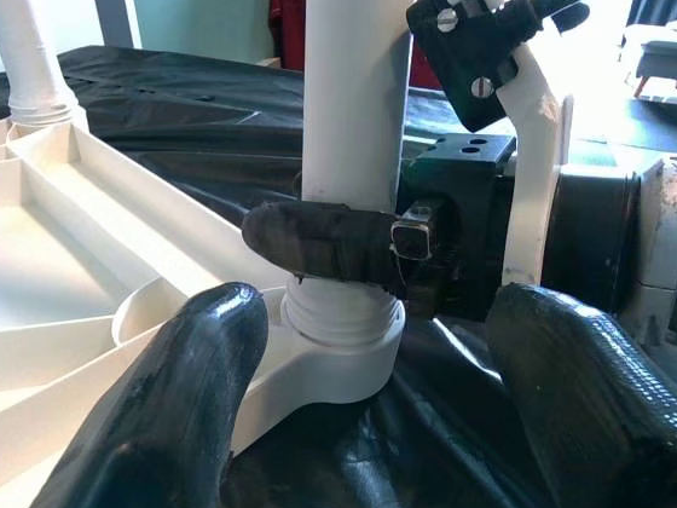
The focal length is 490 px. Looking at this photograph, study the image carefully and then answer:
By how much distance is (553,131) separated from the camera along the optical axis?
0.134 metres

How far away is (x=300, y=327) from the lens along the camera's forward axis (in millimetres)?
205

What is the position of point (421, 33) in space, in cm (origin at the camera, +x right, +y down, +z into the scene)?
(2.4, -6.5, 14.4)

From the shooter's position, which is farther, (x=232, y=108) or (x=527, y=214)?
(x=232, y=108)

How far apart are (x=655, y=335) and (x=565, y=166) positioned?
56 millimetres

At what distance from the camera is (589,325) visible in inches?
2.89

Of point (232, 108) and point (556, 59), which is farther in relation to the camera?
point (232, 108)

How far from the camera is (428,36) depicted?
0.471 feet

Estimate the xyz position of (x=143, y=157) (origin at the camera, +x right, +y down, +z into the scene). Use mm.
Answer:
(-167, -82, 420)

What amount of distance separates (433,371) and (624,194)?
4.62 inches

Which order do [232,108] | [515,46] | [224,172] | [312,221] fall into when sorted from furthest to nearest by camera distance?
[232,108] → [224,172] → [312,221] → [515,46]

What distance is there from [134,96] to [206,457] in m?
0.575

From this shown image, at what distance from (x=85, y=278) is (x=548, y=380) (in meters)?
0.254

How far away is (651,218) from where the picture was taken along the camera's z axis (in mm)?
136

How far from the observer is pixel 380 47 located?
15.3 cm

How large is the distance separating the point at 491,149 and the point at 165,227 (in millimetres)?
216

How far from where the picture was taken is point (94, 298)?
0.834 feet

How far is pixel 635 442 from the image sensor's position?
0.059 m

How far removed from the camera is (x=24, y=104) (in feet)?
1.279

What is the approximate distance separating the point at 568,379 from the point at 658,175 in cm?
9.5

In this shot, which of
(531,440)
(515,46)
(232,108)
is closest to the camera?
(531,440)

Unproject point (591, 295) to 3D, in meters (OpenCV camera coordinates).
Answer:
(0.076, 0.013, 0.149)

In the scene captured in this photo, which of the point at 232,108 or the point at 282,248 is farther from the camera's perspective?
the point at 232,108
